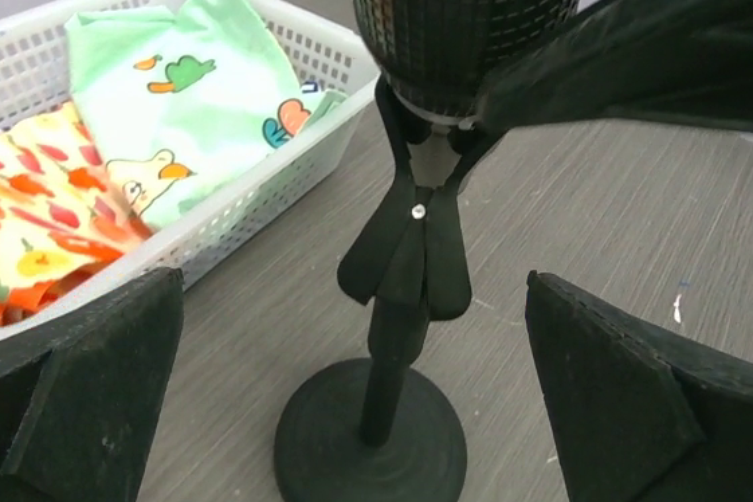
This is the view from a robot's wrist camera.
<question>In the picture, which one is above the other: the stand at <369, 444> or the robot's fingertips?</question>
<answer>the robot's fingertips</answer>
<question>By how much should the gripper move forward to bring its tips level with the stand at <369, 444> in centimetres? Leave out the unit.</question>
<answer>2.4</answer>
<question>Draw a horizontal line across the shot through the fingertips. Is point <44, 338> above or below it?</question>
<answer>below</answer>
